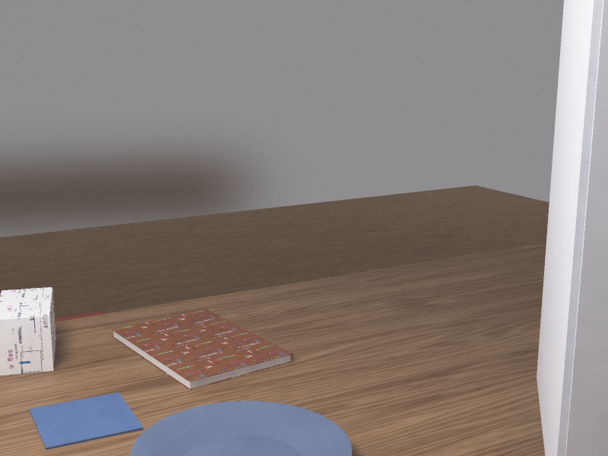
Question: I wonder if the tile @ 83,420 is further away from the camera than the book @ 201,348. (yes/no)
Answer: No

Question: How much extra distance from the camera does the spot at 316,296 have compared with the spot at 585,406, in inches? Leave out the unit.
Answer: 25.2

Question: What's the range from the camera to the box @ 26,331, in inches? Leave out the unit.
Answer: 39.9

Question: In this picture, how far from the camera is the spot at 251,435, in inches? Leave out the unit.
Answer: 34.0

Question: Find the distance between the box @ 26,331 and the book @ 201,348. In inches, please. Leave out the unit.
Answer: 8.5

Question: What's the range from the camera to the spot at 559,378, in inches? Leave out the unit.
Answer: 28.6

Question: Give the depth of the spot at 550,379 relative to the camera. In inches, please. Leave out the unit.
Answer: 32.2

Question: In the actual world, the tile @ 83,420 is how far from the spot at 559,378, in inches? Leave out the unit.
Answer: 19.4

